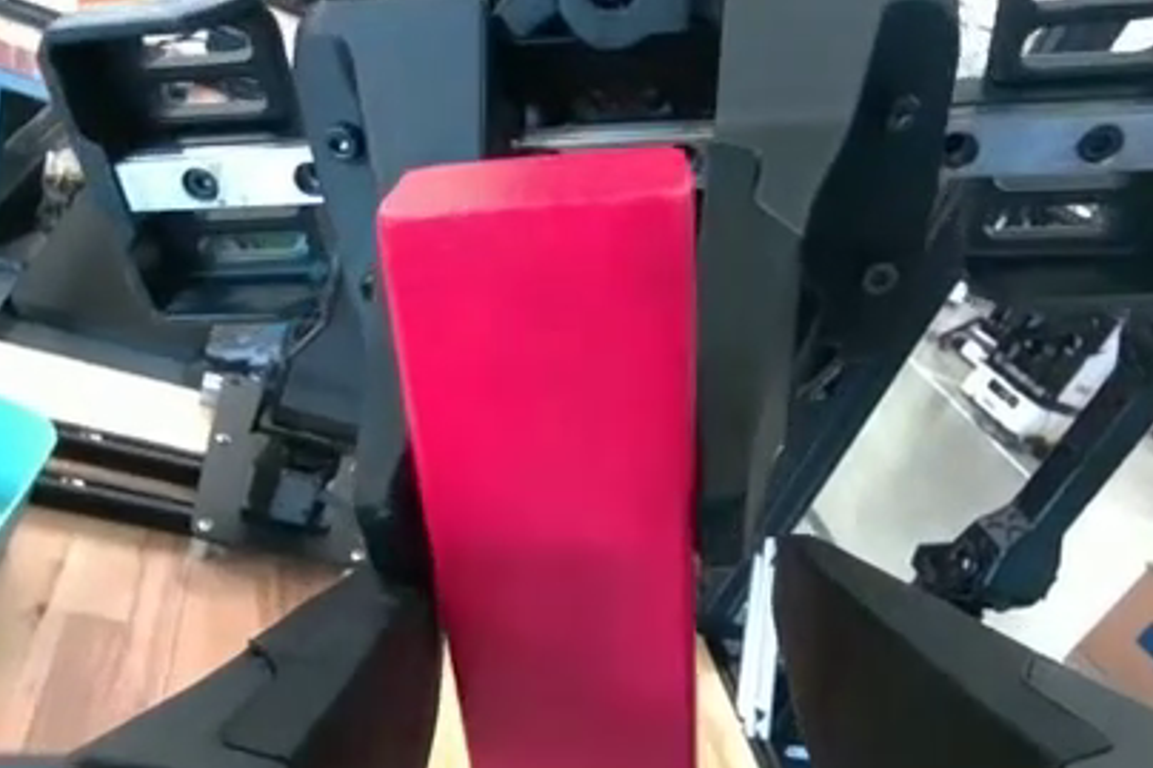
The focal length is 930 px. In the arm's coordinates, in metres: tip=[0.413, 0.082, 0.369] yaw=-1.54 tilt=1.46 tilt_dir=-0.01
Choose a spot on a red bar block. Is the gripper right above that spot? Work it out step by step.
Red bar block: pixel (532, 244)
Spot straight below the gripper: (628, 581)
Error right in the picture ≈ -0.027 m
Error up in the picture ≈ -0.017 m (measured in the arm's xy plane; from this camera angle, the point appears above the landing spot)
Picture right, in the arm's axes = (cos(yaw), sin(yaw)) = (cos(-1.54), sin(-1.54)) = (0.031, -1.000)
Picture up, in the arm's axes = (-sin(yaw), cos(yaw)) = (1.000, 0.031)
Move = error right × picture right + error up × picture up = -0.027 × (0.031, -1.000) + (-0.017) × (1.000, 0.031) = (-0.018, 0.026) m
Target = tip + move = (0.413, 0.082) + (-0.018, 0.026) = (0.395, 0.108) m
Distance to move = √((-0.018)² + 0.026²) = 0.032 m
Lined up (within 0.02 m)? 0.032 ≥ 0.02, so no
